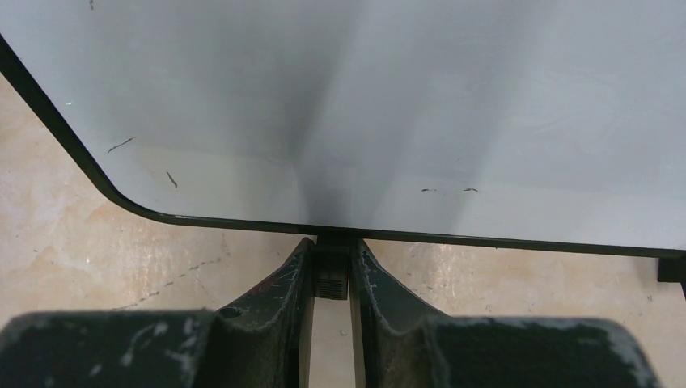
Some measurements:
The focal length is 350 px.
I need to center on the whiteboard at (453,117). Shift left or right? Reply in plain English. Answer: With the gripper as reference, the whiteboard at (453,117) sits to the right.
Along the viewing direction, how far away is the whiteboard at (453,117) (centimeters)? Reply in plain English. Answer: The whiteboard at (453,117) appears at a camera distance of 8.3 cm.
